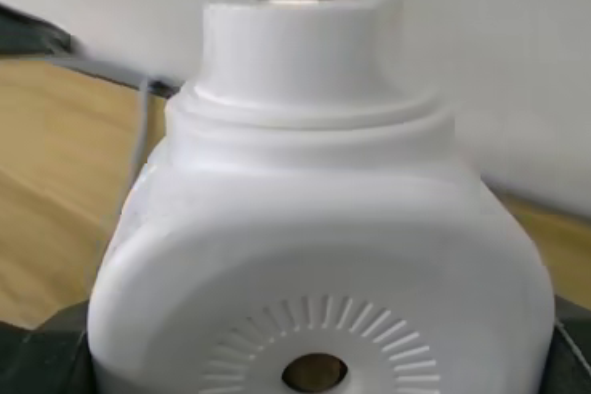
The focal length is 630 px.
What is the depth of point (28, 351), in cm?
7.6
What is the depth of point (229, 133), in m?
0.070
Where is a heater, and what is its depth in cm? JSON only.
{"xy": [314, 354], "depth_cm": 7.9}
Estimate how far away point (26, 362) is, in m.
0.074
